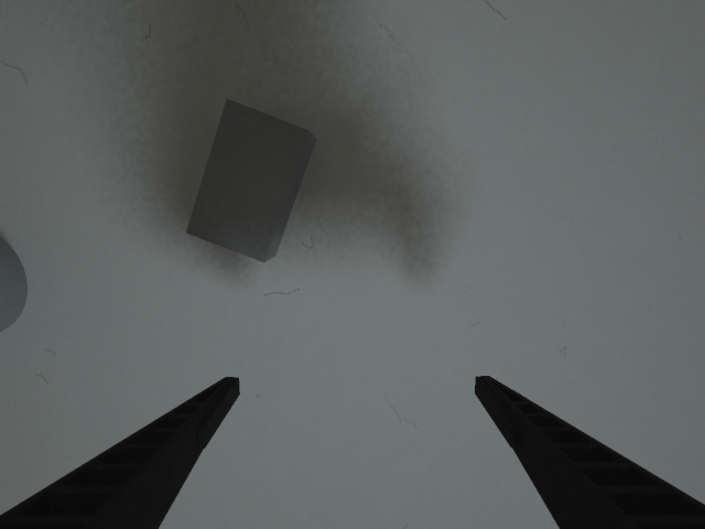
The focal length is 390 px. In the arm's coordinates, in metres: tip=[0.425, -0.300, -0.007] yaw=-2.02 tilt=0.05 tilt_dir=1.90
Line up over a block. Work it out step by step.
Block: pixel (250, 182)
Where the gripper would land: (361, 321)
Error right in the image ~ -0.048 m
Error up in the image ~ 0.072 m
Image right, in the arm's axes = (cos(yaw), sin(yaw)) = (cos(-2.02), sin(-2.02)) = (-0.434, -0.901)
Image up, in the arm's axes = (-sin(yaw), cos(yaw)) = (0.901, -0.434)
Move = error right * image right + error up * image up = -0.048 * (-0.434, -0.901) + 0.072 * (0.901, -0.434) = (0.086, 0.012) m
Goal = tip + move = (0.425, -0.300) + (0.086, 0.012) = (0.511, -0.288) m
Length of the move = sqrt(0.086**2 + 0.012**2) = 0.087 m
Already lined up (within 0.02 m)? 0.087 >= 0.02, so no
